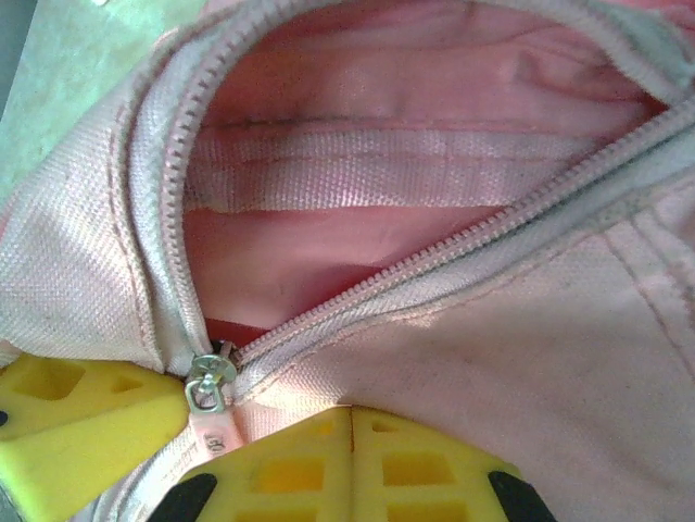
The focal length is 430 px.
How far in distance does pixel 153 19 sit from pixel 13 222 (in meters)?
0.465

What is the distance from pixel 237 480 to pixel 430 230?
0.054 metres

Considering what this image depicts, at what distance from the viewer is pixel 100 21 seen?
478mm

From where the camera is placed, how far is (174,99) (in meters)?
0.061

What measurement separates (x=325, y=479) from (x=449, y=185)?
5.3 cm

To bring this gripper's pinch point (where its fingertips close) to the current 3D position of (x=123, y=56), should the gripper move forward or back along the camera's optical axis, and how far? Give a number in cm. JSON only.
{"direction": "forward", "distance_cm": 35.0}

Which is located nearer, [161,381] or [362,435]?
[362,435]

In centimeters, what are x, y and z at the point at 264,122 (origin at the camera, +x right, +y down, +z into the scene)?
(-1.5, -2.6, 7.8)

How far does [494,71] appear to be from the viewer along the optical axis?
0.076 meters

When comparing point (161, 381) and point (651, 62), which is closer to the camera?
point (651, 62)

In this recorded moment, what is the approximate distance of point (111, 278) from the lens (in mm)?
68

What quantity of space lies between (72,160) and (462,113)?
6.4 centimetres

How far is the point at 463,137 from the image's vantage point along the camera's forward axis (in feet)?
0.251

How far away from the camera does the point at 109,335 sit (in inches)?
3.03

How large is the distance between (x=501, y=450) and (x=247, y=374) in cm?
5.7

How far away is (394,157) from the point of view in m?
0.077

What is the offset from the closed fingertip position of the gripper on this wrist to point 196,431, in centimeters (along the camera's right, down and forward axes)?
(-3.8, 0.5, 1.0)

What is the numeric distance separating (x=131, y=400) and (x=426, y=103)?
0.085 metres

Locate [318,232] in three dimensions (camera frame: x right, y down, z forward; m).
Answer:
(-0.006, -0.007, 0.083)

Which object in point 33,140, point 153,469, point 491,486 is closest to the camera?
point 491,486

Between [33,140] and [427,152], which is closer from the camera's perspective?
[427,152]

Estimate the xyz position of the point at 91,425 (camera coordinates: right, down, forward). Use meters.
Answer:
(-0.052, 0.032, 0.085)

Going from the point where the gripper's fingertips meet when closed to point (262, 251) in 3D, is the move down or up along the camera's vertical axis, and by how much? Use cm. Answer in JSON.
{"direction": "up", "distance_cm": 3.8}

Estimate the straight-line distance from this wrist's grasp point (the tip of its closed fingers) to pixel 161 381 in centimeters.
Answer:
4.4

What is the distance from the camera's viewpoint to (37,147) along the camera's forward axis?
47.9 cm

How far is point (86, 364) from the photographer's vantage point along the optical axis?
92 millimetres

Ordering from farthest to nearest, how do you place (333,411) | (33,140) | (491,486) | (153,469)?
(33,140), (153,469), (333,411), (491,486)
